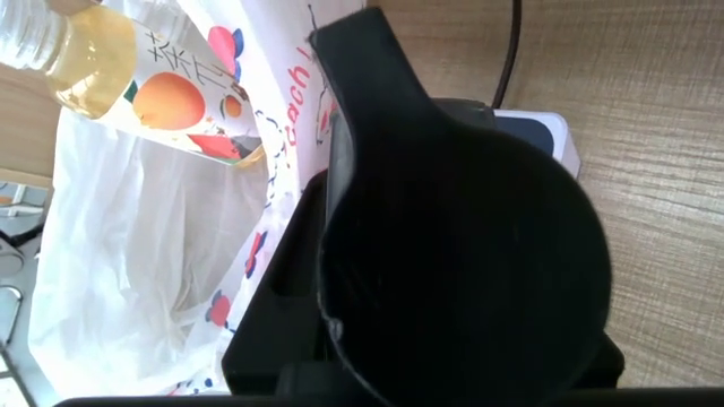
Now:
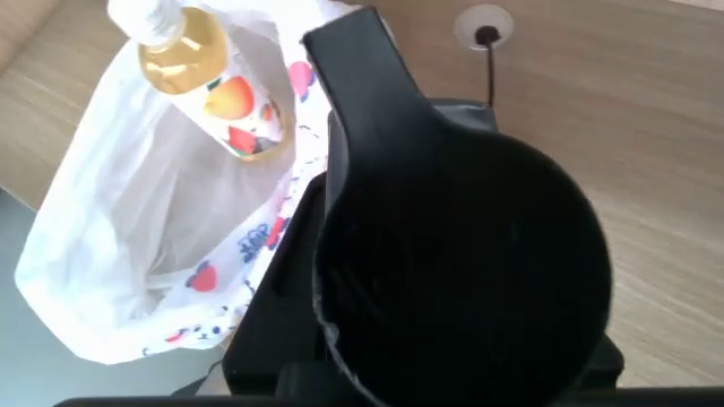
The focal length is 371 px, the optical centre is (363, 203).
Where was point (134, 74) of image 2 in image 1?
hidden
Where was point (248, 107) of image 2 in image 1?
[198, 108]
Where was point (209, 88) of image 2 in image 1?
[129, 99]
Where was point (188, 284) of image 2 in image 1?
[207, 318]
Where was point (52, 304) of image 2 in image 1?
[69, 365]
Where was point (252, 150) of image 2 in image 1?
[239, 154]
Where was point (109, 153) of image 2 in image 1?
[95, 196]
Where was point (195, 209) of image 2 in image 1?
[207, 232]
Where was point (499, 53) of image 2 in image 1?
out of view
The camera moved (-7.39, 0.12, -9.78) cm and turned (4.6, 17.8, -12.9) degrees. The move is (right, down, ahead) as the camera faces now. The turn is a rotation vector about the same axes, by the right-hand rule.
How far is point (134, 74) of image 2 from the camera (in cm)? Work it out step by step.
Match in image 1: hidden, so can't triangulate
Estimated depth ≈ 31.6 cm
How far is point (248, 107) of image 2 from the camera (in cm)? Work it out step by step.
Match in image 1: (198, 108)
Lens distortion: small
With the camera's turn undone = (198, 108) rotated by (-4.6, -17.8, 12.9) degrees = (69, 68)
Shift in x = 69 - 248 = -179 px
Pixels from centre = 69 - 363 = -294 px
Depth = (focal length × move right - pixels from centre × move ahead) / shift = (371 × (-7.39) - (-294) × (-9.78)) / (-179) = (-2741.69 - 2875.32) / (-179) = -5617.01 / (-179) = 31.4 cm
